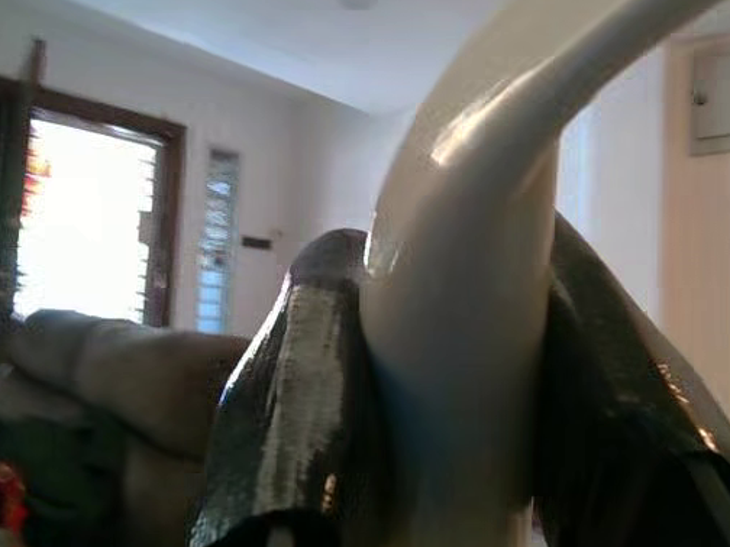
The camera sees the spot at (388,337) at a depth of 64 mm.
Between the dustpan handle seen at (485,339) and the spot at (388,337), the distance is 10 mm.
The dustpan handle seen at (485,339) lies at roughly 62 mm from the camera.
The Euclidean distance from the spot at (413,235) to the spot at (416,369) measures 15 mm.
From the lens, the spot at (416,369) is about 64 mm away.
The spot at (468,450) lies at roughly 69 mm from the camera.
